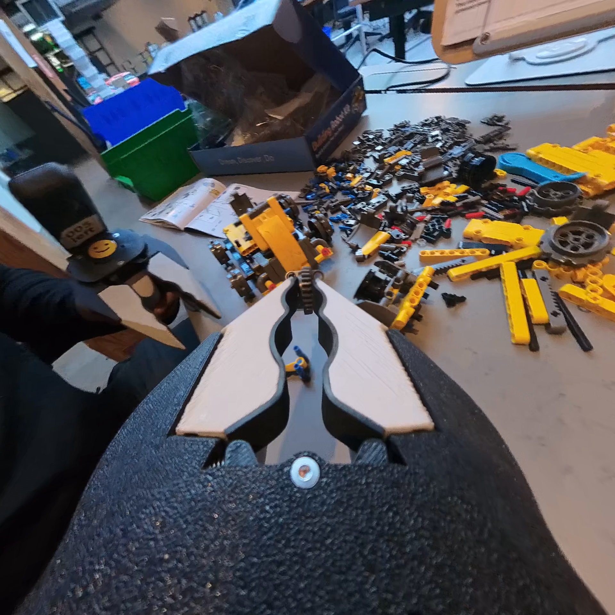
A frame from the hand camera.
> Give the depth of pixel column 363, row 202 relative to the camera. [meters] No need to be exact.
About 0.33 meters from the camera.
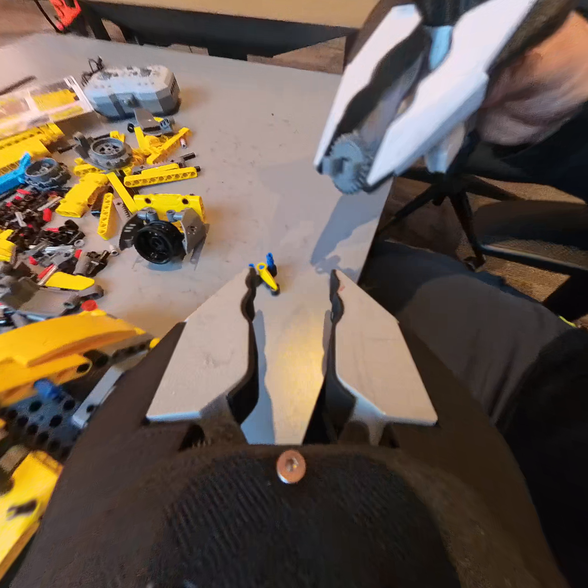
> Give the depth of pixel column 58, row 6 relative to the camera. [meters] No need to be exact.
About 2.24 meters from the camera.
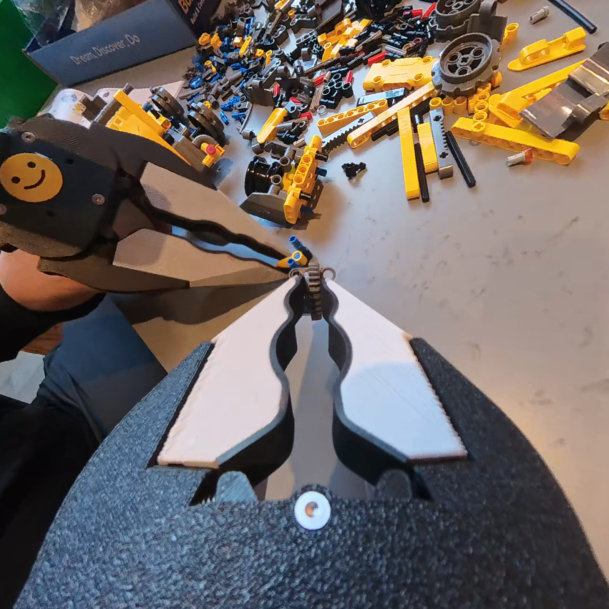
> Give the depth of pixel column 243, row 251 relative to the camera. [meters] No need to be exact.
About 0.24 meters from the camera.
